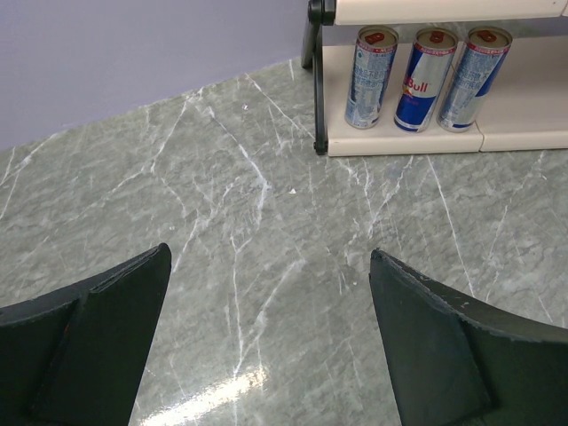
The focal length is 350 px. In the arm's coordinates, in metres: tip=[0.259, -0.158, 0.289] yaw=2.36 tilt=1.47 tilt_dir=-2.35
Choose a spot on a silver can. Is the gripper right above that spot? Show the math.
Silver can: pixel (377, 42)
Spot straight below the gripper: (284, 372)
Error right in the image ≈ 0.117 m
Error up in the image ≈ 0.349 m
Image right, in the arm's axes = (cos(yaw), sin(yaw)) = (cos(2.36), sin(2.36)) = (-0.710, 0.704)
Image up, in the arm's axes = (-sin(yaw), cos(yaw)) = (-0.704, -0.710)
Move = error right · image right + error up · image up = 0.117 · (-0.710, 0.704) + 0.349 · (-0.704, -0.710) = (-0.329, -0.165) m
Target = tip + move = (0.259, -0.158) + (-0.329, -0.165) = (-0.070, -0.323) m
Length of the move = √((-0.329)² + (-0.165)²) = 0.368 m
Lined up (within 0.02 m)? 0.368 ≥ 0.02, so no
